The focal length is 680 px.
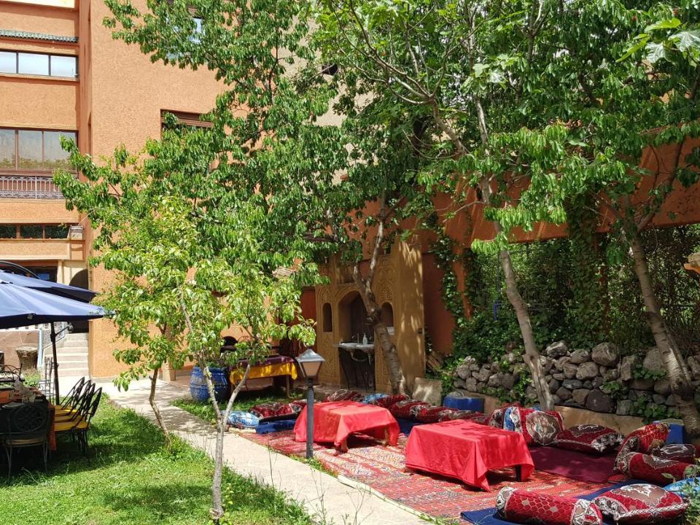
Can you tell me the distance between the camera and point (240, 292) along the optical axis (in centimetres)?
609

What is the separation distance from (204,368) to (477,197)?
7767 millimetres

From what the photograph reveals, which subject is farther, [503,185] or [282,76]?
[282,76]

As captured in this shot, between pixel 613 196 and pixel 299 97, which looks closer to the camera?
pixel 613 196

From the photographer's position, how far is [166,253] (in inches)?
240

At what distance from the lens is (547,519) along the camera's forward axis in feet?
19.6

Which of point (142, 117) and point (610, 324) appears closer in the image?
point (610, 324)

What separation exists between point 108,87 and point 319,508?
15.7 m

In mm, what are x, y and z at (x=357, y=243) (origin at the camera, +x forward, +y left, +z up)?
(12387, -136, 352)

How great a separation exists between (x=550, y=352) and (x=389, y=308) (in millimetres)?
4623

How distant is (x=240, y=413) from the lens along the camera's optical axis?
1169 centimetres

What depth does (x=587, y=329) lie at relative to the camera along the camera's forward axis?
1107 cm

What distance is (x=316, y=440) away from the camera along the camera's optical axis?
10.3 meters

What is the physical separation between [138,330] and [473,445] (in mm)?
3953

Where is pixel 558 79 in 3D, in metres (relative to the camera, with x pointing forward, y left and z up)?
(9.07, -2.76, 2.43)

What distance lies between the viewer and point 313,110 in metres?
11.9

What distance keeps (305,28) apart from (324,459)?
801 centimetres

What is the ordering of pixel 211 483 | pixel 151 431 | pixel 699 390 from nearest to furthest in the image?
pixel 211 483
pixel 699 390
pixel 151 431

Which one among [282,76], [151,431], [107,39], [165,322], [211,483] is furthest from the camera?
[107,39]

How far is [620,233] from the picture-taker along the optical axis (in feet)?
30.7

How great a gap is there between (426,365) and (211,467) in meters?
6.21

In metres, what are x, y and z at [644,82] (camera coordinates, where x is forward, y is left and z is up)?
(8.89, -3.80, 2.32)

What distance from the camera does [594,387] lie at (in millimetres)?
10522
